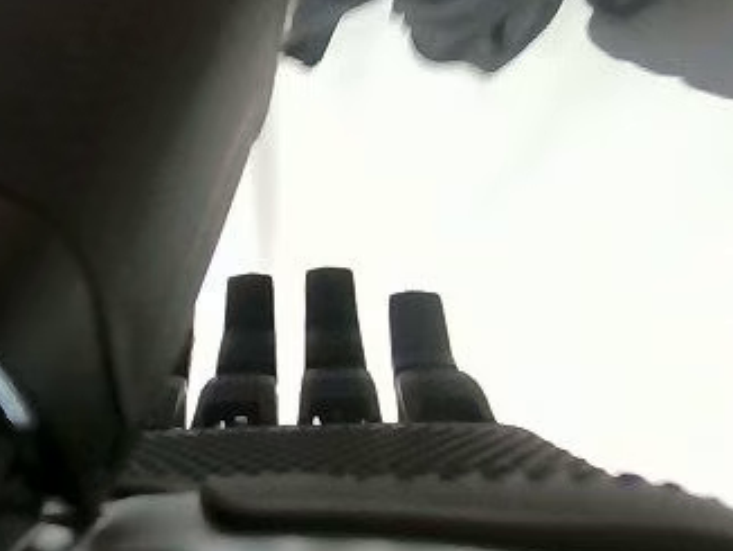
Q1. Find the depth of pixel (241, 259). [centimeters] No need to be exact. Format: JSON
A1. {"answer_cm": 49}

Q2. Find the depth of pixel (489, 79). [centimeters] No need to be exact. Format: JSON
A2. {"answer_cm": 32}

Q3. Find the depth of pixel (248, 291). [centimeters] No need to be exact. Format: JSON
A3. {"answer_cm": 15}

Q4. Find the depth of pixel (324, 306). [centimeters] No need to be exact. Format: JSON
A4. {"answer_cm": 15}

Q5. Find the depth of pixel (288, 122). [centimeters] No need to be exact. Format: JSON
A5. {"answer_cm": 44}

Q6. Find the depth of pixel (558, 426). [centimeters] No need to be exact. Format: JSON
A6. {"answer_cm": 31}

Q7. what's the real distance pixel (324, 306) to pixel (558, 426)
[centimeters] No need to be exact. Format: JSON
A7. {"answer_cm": 19}

